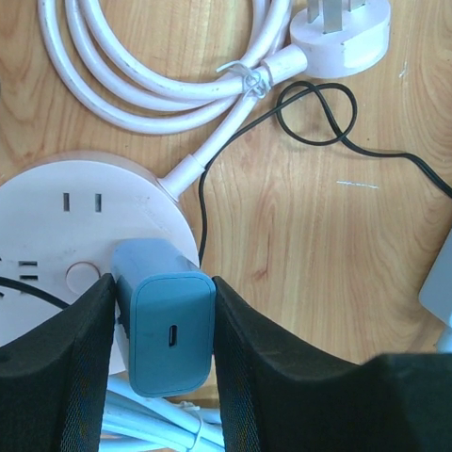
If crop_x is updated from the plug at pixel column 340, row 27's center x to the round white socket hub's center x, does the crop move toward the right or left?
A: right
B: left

B

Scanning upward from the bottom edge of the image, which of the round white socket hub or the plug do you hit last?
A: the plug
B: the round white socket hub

A

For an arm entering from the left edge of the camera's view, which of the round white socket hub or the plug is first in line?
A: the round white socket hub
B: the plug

A

